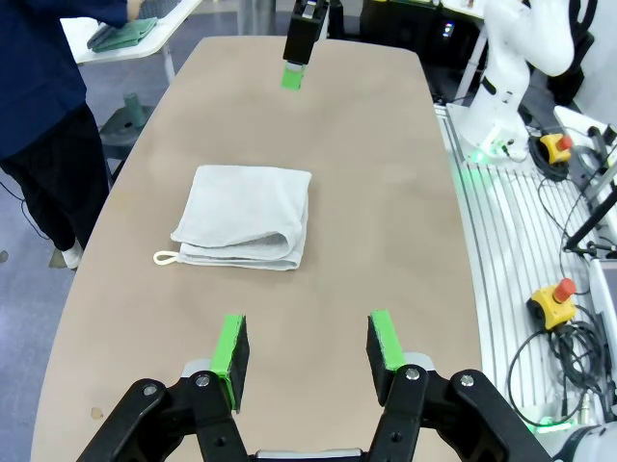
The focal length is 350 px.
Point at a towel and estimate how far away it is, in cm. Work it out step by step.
Pixel: (246, 218)
Endpoints: (184, 212), (307, 220)
Size in pixels = √((307 - 184)² + (220 - 212)²) = 123 px
Actual size ≈ 19.1 cm
Distance from the camera = focal length × actual size / size in pixels = 350 × 19.1 / 123 = 54.3 cm
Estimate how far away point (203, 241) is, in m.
0.494
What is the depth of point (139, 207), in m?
0.525
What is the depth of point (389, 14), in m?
1.539
